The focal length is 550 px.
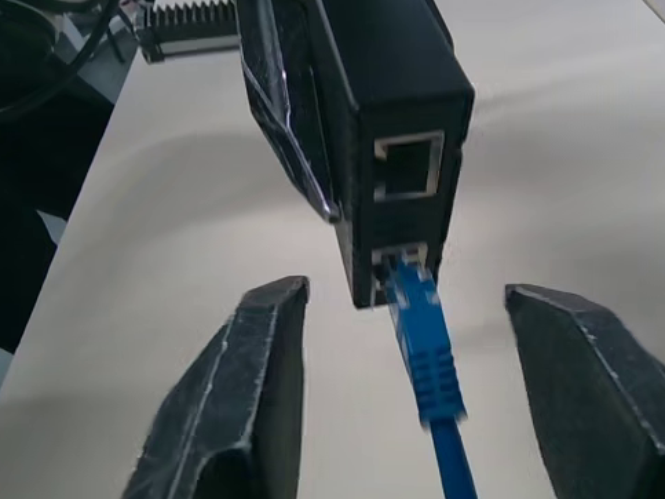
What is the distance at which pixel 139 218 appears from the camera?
13.18 inches

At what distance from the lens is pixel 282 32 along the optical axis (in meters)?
0.110

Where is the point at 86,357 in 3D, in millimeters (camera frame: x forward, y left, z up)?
(279, 123, -54)

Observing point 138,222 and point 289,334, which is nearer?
point 289,334

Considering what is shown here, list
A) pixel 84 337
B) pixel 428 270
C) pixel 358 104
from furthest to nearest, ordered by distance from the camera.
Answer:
pixel 84 337 > pixel 428 270 > pixel 358 104

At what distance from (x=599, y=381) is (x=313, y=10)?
0.267 ft

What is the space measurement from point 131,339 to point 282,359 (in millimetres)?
227

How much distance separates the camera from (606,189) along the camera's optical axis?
0.827 feet

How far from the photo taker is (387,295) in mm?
121

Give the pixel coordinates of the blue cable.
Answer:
(435, 416)

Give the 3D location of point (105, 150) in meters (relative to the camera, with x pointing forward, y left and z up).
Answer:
(0.393, 0.161, 0.070)

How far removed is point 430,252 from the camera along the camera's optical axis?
0.114 metres

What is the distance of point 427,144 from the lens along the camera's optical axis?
0.093 metres

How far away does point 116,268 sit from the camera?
31.4 centimetres

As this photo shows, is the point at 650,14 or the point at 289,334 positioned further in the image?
the point at 650,14

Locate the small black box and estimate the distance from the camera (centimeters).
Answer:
(380, 139), 9.1 centimeters

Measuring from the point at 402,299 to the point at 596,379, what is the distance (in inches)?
1.86

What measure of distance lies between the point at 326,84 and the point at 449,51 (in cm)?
2.4

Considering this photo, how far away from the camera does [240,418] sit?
0.062 metres
